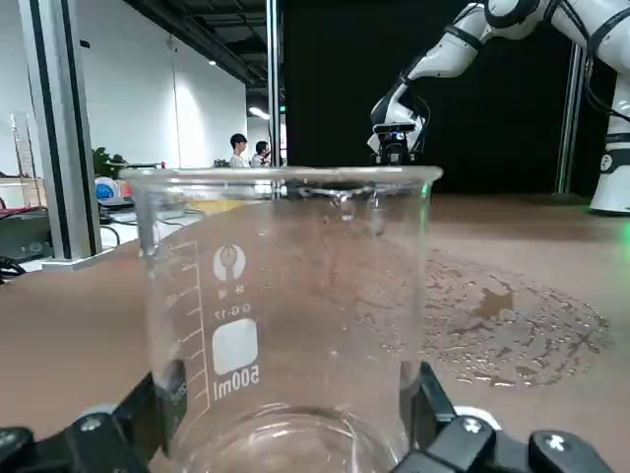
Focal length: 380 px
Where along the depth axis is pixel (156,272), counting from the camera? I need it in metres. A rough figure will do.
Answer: 0.11 metres.
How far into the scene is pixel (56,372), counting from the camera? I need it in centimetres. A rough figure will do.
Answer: 23 centimetres.
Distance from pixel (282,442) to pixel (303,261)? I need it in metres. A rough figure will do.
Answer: 0.06 metres.
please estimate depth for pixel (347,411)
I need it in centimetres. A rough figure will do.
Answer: 12 centimetres.
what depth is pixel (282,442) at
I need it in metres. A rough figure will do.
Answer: 0.13 metres.
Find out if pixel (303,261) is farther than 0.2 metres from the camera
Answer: No.
